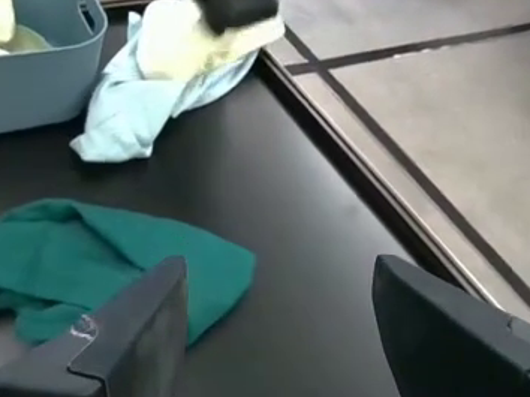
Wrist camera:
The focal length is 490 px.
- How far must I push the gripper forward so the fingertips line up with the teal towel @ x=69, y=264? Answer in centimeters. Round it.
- 26 cm
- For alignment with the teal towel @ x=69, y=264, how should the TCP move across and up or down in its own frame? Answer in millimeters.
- 158 mm left / 136 mm down
